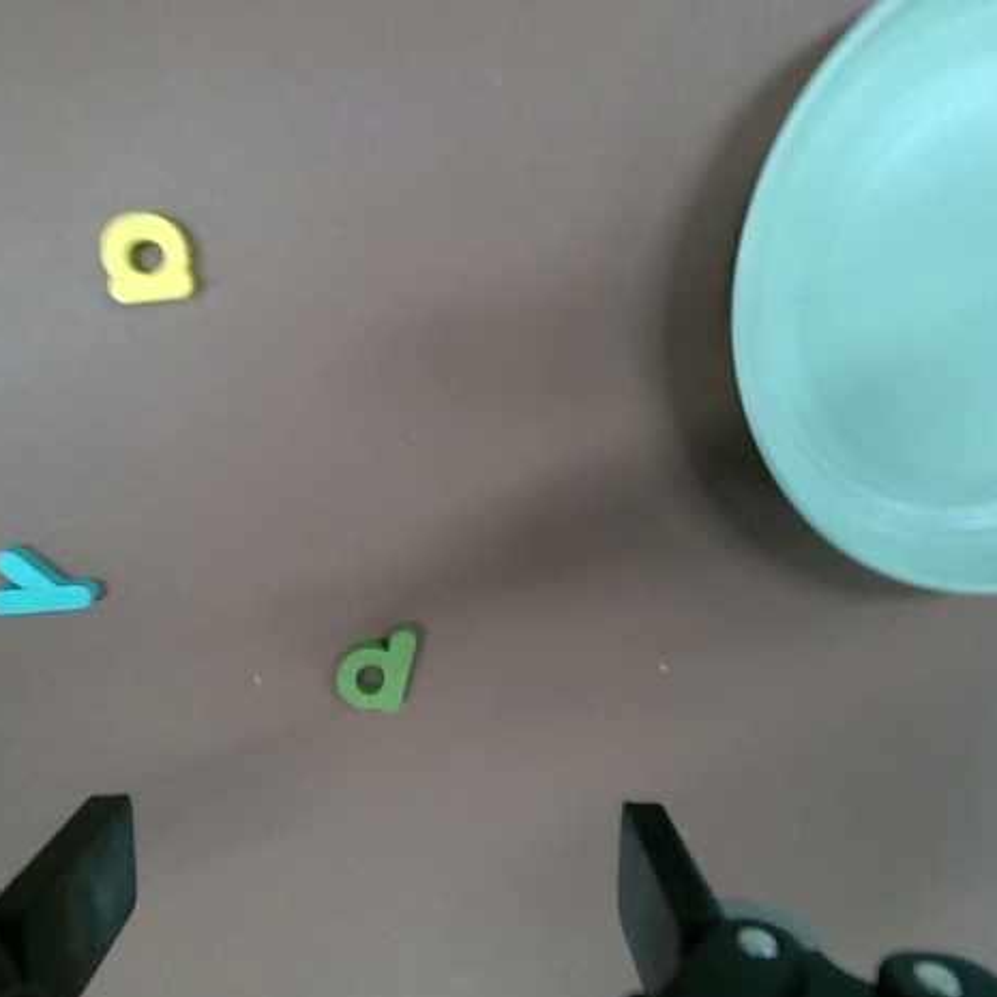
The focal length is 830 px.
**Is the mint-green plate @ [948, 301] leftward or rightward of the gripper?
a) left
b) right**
b

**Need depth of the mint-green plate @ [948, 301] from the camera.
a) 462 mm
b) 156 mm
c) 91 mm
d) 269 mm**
d

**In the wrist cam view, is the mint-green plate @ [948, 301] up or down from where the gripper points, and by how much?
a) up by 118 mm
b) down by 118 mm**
a

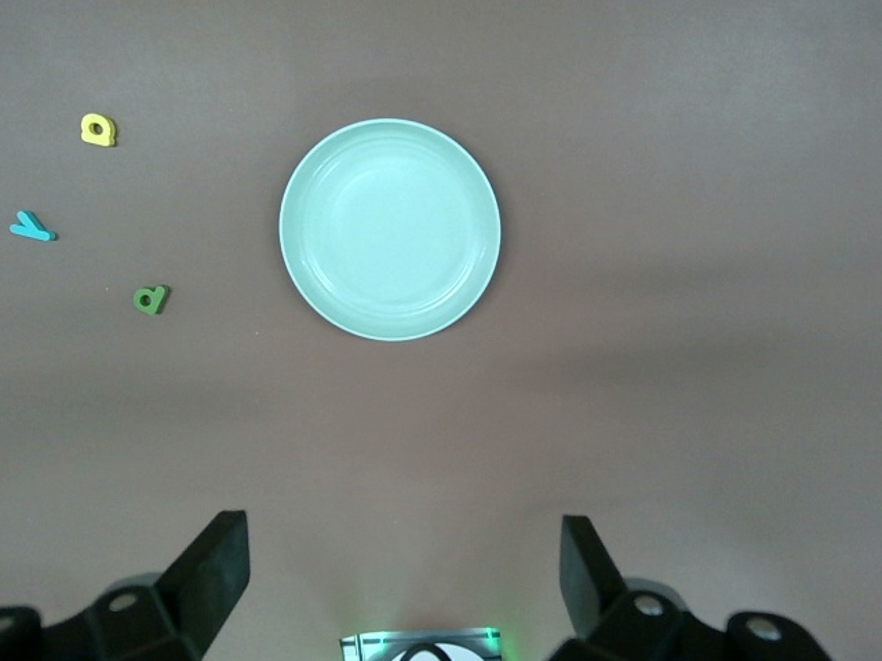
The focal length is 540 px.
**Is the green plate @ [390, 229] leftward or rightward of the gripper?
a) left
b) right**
a

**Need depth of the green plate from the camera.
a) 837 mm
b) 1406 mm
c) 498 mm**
c

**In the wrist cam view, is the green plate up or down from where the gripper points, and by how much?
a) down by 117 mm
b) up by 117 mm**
b

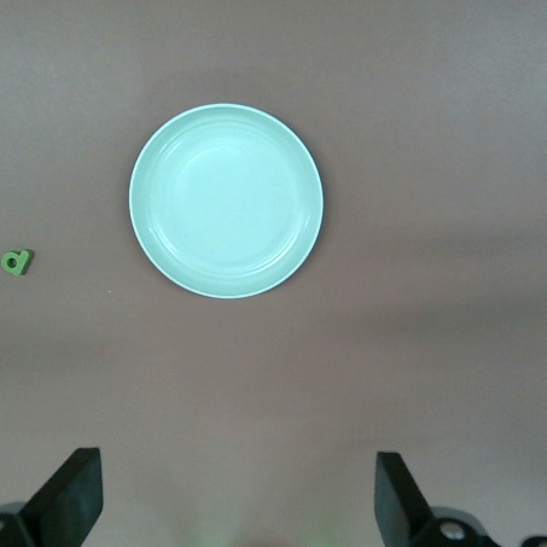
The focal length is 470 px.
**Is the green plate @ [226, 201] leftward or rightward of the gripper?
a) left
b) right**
a

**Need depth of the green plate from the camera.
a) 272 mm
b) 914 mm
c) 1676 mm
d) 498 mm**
d

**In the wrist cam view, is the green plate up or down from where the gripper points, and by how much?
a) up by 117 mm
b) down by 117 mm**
a

